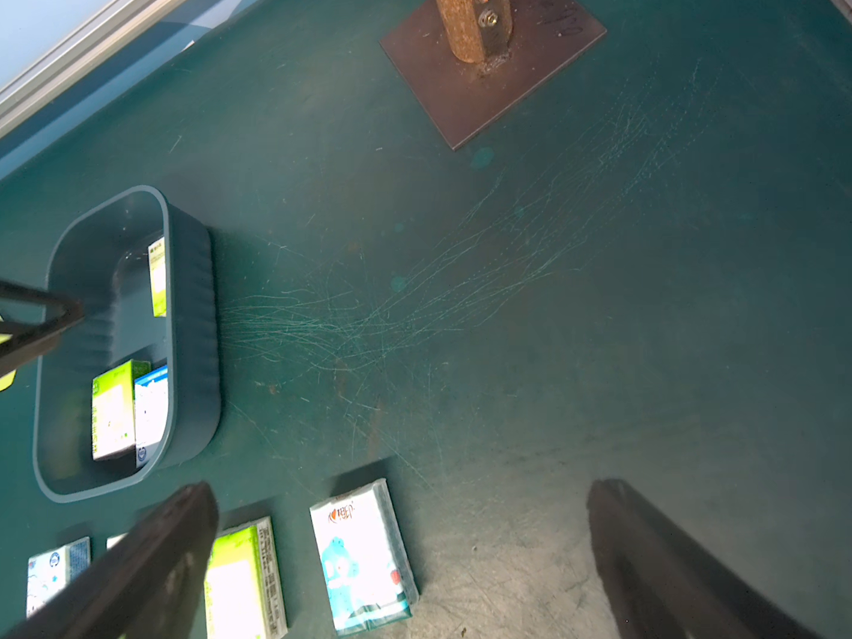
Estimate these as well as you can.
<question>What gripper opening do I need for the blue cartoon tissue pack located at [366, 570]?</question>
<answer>Approximately 5.7 cm</answer>
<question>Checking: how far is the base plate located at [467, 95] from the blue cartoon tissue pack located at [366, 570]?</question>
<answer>Approximately 35.1 cm</answer>
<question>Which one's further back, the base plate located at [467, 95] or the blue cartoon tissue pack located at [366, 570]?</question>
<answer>The base plate</answer>
